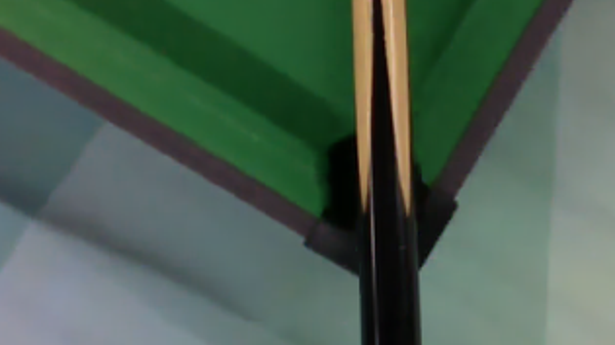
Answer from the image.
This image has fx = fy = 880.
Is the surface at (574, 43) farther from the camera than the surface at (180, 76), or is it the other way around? The surface at (574, 43)
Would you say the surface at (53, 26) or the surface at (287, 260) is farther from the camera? The surface at (287, 260)
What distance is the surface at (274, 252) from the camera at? 379 millimetres
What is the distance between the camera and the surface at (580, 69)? 355 millimetres
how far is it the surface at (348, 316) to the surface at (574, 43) 149 millimetres
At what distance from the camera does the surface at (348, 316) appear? 378 millimetres
